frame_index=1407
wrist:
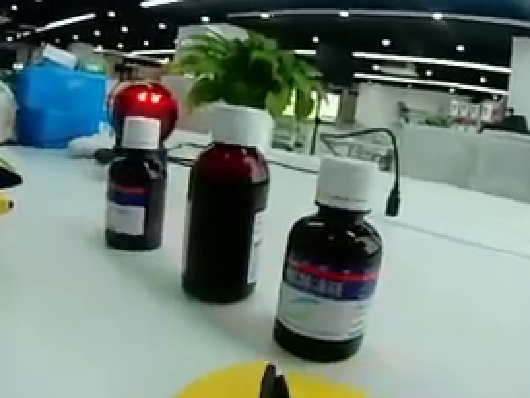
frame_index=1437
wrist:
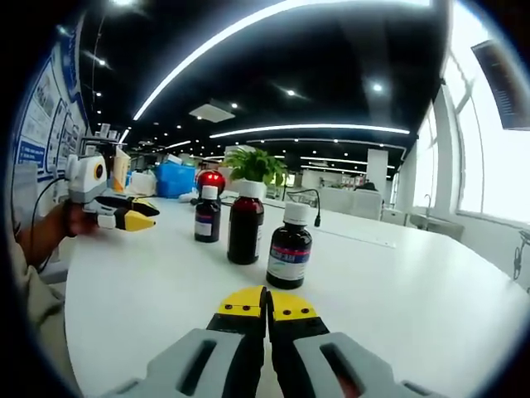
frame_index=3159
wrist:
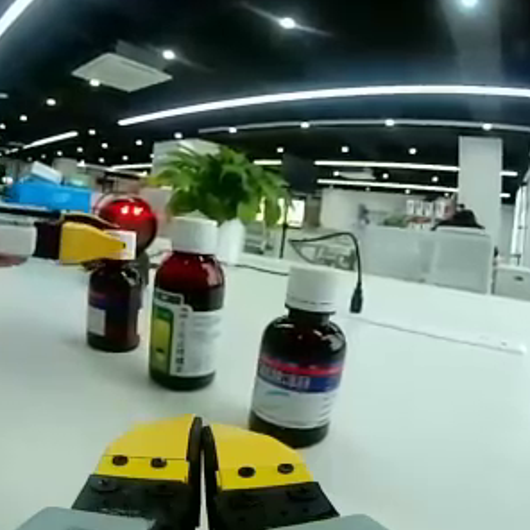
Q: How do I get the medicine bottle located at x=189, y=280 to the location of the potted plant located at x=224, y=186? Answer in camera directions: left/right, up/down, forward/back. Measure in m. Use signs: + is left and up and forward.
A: -0.043, +0.157, +0.713
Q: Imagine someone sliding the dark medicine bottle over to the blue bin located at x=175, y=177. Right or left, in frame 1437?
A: left
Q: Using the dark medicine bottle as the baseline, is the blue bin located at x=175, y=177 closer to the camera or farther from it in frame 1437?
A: farther
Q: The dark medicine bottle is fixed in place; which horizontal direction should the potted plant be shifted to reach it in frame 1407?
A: right
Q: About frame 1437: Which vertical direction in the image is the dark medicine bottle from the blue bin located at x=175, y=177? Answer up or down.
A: down
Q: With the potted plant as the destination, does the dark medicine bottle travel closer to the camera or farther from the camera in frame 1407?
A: farther
